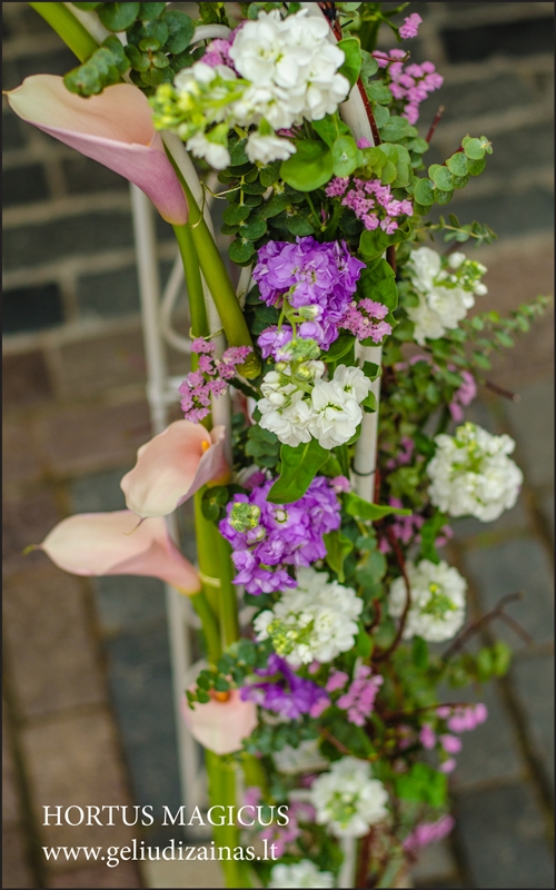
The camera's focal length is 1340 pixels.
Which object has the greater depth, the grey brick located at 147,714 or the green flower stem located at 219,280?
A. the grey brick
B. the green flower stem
A
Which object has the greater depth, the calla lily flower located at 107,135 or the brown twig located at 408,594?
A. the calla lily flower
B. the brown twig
B
